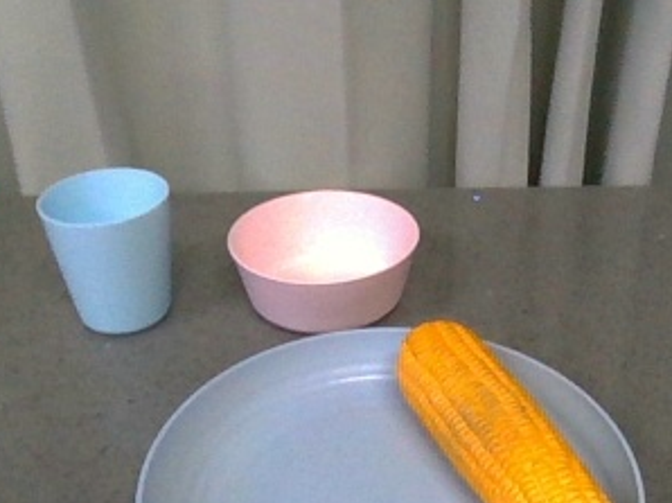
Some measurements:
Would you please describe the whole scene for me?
A light blue cup and a pink bowl stand next to each other on a dark grey-brown tabletop. In front of them is a greyish-blue plate with a yellow-orange ear of corn on its right side. Pale curtains hang in the background.
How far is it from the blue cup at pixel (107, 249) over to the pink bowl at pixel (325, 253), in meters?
0.156m
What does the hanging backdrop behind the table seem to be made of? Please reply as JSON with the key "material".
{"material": "fabric"}
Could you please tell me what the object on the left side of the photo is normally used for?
It is normally used for holding drinks.
